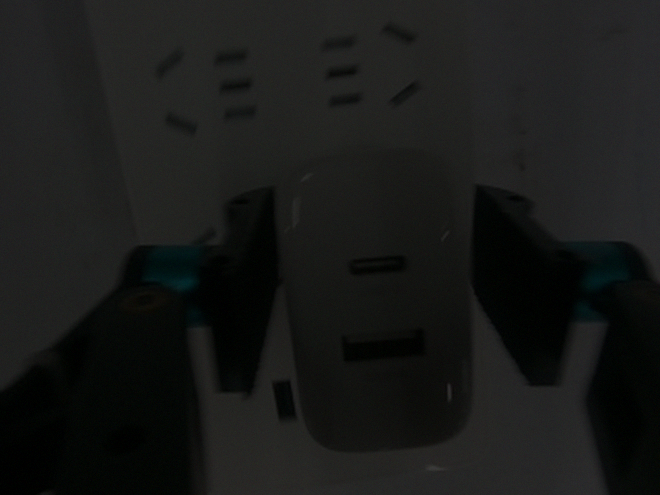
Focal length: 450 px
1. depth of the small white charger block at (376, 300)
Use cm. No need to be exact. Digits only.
9
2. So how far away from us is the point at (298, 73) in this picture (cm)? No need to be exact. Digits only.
11
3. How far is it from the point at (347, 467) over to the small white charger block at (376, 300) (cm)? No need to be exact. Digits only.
7
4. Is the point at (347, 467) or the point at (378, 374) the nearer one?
point at (378, 374)
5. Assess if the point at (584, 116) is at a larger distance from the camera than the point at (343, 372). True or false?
True
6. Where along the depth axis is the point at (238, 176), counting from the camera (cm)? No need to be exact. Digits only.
11
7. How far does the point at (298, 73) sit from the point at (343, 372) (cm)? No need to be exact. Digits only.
7
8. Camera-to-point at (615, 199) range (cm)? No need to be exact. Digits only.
14
